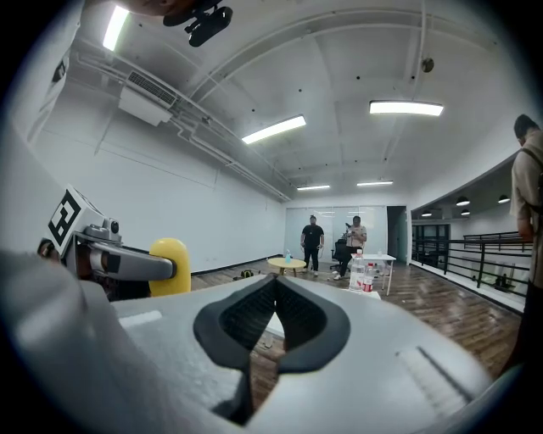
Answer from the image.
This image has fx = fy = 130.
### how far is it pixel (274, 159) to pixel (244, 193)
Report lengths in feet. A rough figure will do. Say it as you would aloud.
six feet

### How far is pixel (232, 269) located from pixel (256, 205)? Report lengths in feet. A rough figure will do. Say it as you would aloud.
seven feet

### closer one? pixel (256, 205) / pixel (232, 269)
pixel (232, 269)

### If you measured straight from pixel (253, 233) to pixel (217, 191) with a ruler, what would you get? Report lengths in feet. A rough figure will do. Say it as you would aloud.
six feet

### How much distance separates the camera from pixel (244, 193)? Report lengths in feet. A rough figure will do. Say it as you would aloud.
thirteen feet

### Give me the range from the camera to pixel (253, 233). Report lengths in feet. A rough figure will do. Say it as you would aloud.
fourteen feet

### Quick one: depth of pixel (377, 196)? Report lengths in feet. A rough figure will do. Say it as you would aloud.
fourteen feet

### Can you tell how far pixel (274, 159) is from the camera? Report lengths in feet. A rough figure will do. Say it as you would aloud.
fourteen feet

